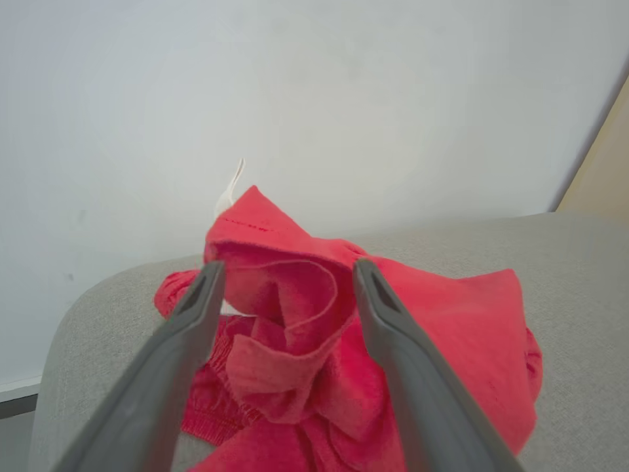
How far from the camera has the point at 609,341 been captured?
27.9cm

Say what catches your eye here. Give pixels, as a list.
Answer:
- clothing (285, 327)

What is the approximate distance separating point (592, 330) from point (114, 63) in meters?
0.544

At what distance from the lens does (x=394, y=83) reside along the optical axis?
519 millimetres

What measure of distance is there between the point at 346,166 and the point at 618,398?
0.450 meters

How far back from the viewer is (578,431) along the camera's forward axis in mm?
200

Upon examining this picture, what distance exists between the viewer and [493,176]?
714 mm

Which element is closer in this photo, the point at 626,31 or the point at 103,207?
the point at 103,207

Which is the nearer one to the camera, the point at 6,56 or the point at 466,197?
the point at 6,56

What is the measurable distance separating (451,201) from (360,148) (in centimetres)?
26.0

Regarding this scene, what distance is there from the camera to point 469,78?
0.572 m

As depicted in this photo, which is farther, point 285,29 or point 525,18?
point 525,18

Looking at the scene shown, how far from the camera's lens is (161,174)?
41.7cm

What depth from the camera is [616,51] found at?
0.663 metres

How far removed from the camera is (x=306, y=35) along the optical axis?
408 mm

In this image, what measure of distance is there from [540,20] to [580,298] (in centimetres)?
49.5

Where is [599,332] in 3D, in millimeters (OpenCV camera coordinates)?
(253, 86, 290)

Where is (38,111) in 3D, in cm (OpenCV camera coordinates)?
(-30.3, -13.7, 32.9)
